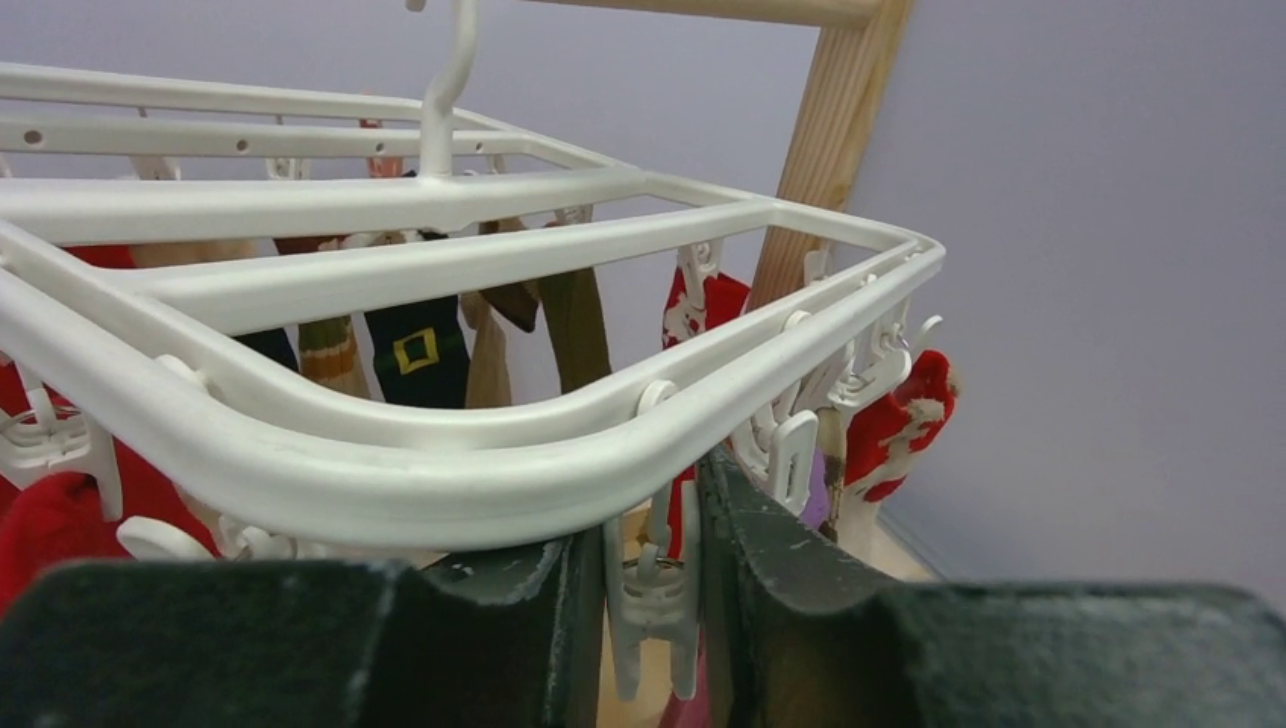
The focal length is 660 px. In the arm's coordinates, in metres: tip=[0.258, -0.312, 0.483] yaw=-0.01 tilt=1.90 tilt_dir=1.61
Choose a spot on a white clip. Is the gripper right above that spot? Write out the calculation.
White clip: pixel (654, 584)
Where the gripper would land: (653, 449)
Offset right in the picture ≈ 0.001 m
Offset up in the picture ≈ -0.033 m
Picture right, in the arm's axes = (cos(yaw), sin(yaw)) = (cos(-0.01), sin(-0.01)) = (1.000, -0.010)
Picture up, in the arm's axes = (-sin(yaw), cos(yaw)) = (0.010, 1.000)
Move = offset right × picture right + offset up × picture up = 0.001 × (1.000, -0.010) + (-0.033) × (0.010, 1.000) = (0.001, -0.033) m
Goal = tip + move = (0.258, -0.312) + (0.001, -0.033) = (0.259, -0.345) m
Length of the move = √(0.001² + (-0.033)²) = 0.033 m
Lined up (within 0.02 m)? 0.033 ≥ 0.02, so no
